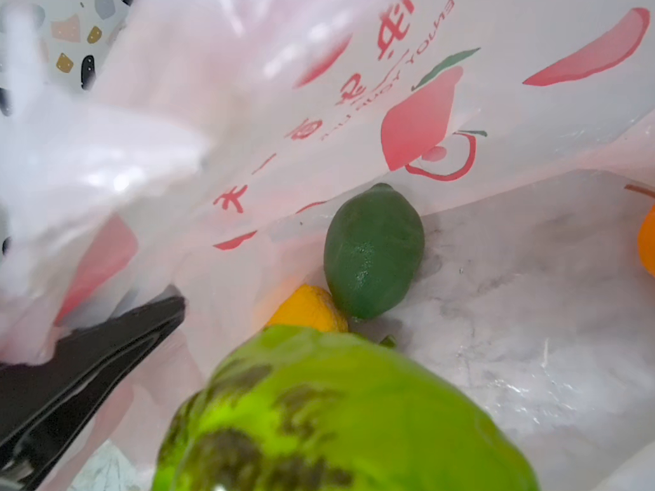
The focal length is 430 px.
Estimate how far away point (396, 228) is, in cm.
27.5
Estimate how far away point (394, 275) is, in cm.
27.6
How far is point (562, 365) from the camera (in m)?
0.255
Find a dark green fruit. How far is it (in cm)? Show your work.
Pixel: (373, 250)
Endpoints: (326, 277), (423, 226)
Span in pixels = sqrt((423 - 326)**2 + (277 - 226)**2) = 110 px
Real span ~ 7.1 cm
Distance = focal length * real span / span in pixels = 430 * 7.1 / 110 = 27.8 cm
